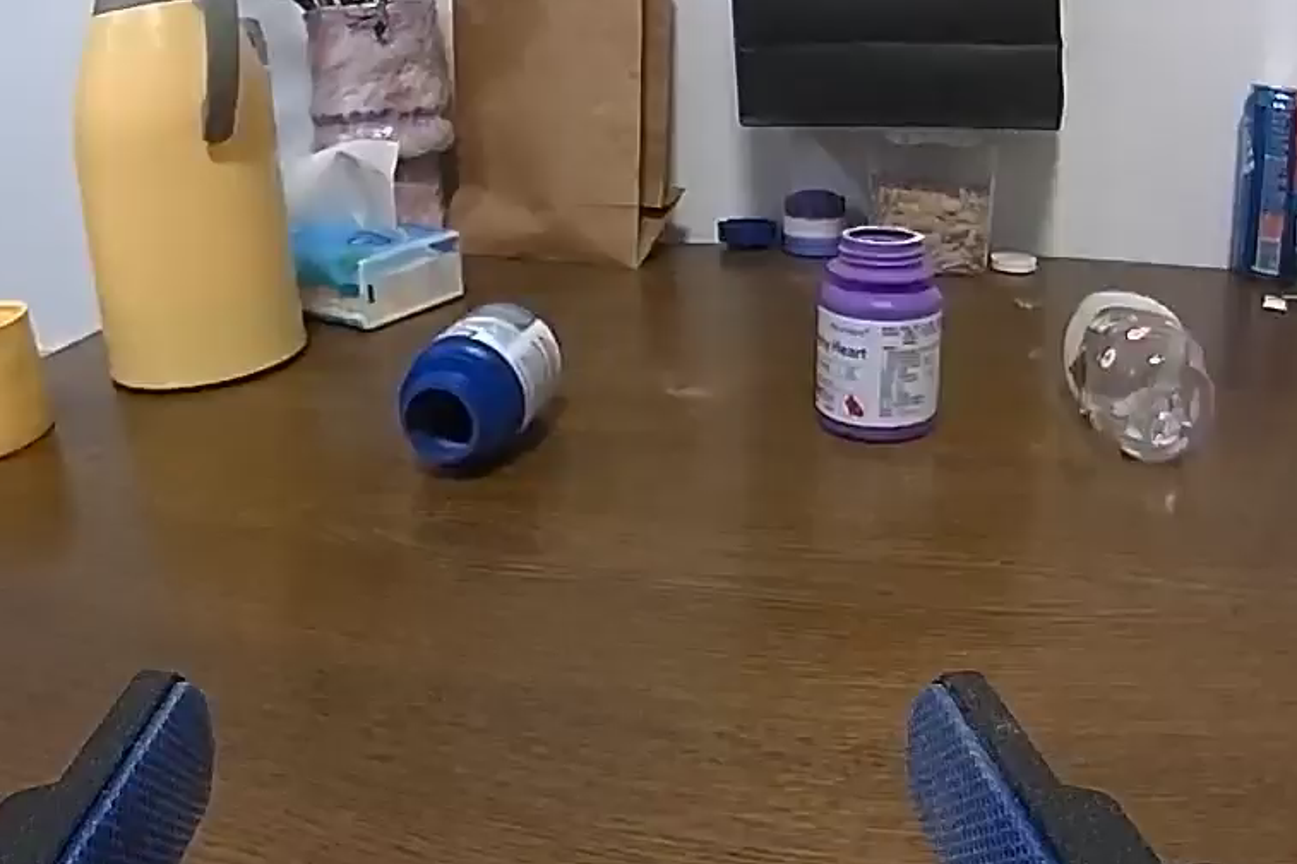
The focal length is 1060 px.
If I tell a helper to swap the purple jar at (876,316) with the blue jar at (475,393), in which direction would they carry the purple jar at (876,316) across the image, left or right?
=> Left
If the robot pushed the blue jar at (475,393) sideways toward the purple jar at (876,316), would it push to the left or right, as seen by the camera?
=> Right
